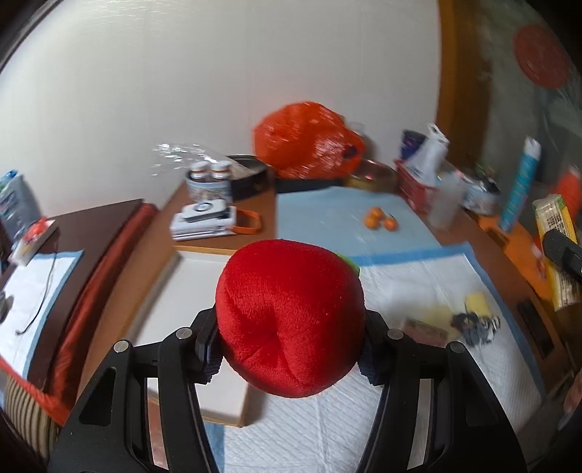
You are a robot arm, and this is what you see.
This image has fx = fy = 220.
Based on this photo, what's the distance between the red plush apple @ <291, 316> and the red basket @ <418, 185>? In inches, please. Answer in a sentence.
It comes to 23.3 inches.

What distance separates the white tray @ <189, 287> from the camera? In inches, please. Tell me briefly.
About 14.0 inches from the camera.

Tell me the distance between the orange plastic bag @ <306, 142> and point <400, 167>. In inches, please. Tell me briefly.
Around 12.6 inches.

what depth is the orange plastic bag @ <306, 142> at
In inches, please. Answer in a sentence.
The depth is 22.0 inches.

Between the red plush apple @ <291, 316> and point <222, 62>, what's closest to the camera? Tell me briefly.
The red plush apple @ <291, 316>, I think.

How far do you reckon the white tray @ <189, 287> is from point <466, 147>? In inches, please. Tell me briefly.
Straight line: 43.8 inches.

